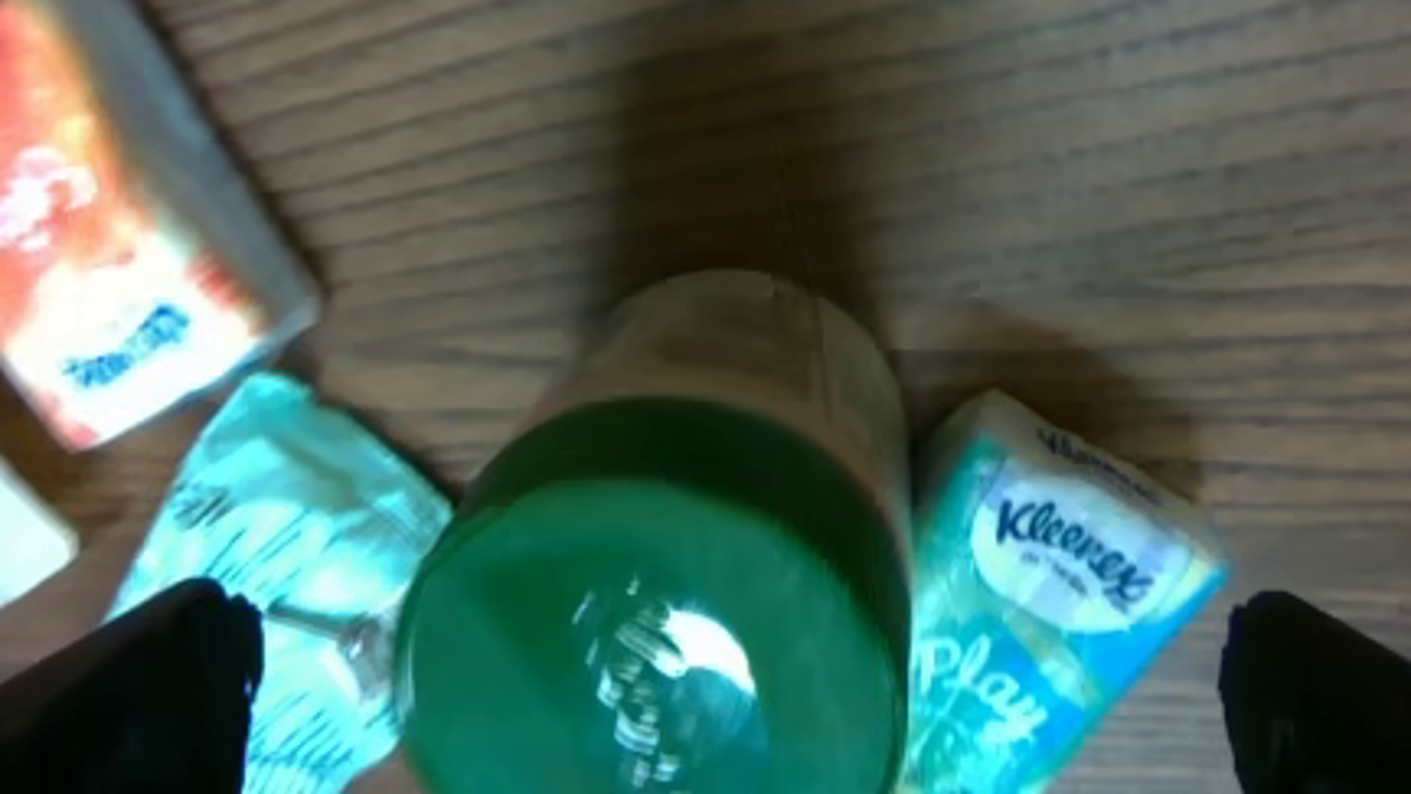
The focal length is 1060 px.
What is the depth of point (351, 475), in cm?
21.1
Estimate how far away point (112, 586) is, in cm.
24.2
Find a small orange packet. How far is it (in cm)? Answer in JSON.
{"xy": [34, 155], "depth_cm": 18.0}
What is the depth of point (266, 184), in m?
0.21
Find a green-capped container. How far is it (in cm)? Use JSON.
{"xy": [651, 671], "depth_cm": 12.4}
